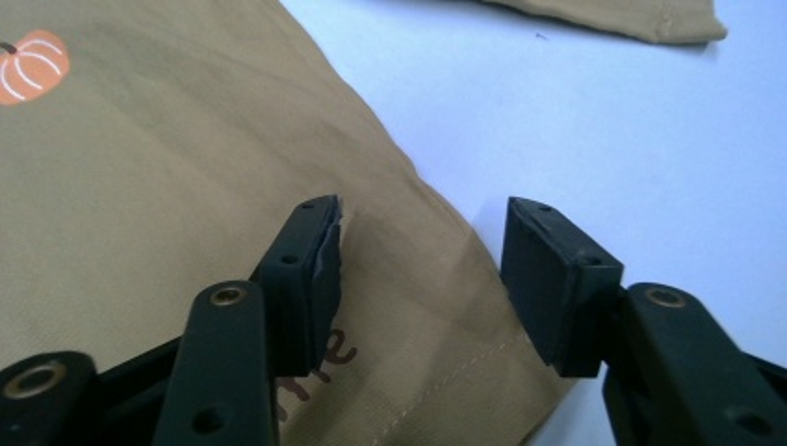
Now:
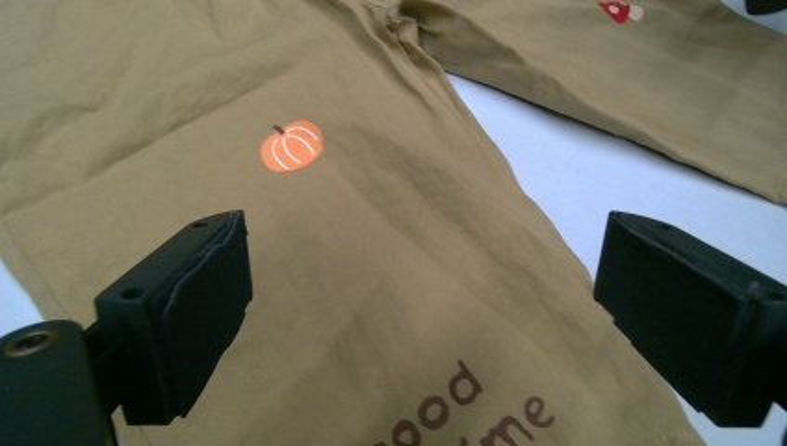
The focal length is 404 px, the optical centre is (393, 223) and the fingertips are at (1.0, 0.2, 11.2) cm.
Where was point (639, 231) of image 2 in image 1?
[523, 213]
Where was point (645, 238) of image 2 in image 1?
[523, 219]
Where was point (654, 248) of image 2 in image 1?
[527, 226]
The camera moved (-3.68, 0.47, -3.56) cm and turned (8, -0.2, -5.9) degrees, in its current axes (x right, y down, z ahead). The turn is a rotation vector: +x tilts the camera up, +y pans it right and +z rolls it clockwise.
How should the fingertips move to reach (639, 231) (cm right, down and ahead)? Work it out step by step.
Same point in image 1: (523, 213)
Lens distortion: small
Corrected for the turn = (523, 213) rotated by (-8, 0.2, 5.9) degrees = (523, 283)
Shift in x = 523 - 639 = -116 px
Pixels from centre = 523 - 393 = 130 px
Depth = (focal length * move right - pixels from centre * move ahead) / shift = (404 * (-3.68) - 130 * (-3.56)) / (-116) = (-1486.72 - (-462.8)) / (-116) = -1023.92 / (-116) = 8.8 cm
Right of the camera = (x - centre x) * depth / focal length = (639 - 393) * 8.8 / 404 = 5.4 cm
Down from the camera = (y - centre y) * depth / focal length = (231 - 223) * 8.8 / 404 = 0.2 cm
Offset = (right, down, depth) - fingertips = (5.4, 0.2, 8.8) - (1.0, 0.2, 11.2) = (4.4, 0.0, -2.4) cm
If I closed now, would that point be between the fingertips? maybe
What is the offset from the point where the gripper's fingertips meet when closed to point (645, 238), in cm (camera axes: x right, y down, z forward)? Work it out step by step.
Same point in image 1: (523, 219)
Lens distortion: small
Corrected for the turn = (523, 219) rotated by (-8, 0.2, 5.9) degrees = (523, 289)
Shift in x = 523 - 645 = -122 px
Pixels from centre = 523 - 393 = 130 px
Depth = (focal length * move right - pixels from centre * move ahead) / shift = (404 * (-3.68) - 130 * (-3.56)) / (-122) = (-1486.72 - (-462.8)) / (-122) = -1023.92 / (-122) = 8.4 cm
Right of the camera = (x - centre x) * depth / focal length = (645 - 393) * 8.4 / 404 = 5.2 cm
Down from the camera = (y - centre y) * depth / focal length = (238 - 223) * 8.4 / 404 = 0.3 cm
Offset = (right, down, depth) - fingertips = (5.2, 0.3, 8.4) - (1.0, 0.2, 11.2) = (4.2, 0.1, -2.8) cm
If I closed now, would that point be between the fingertips? maybe
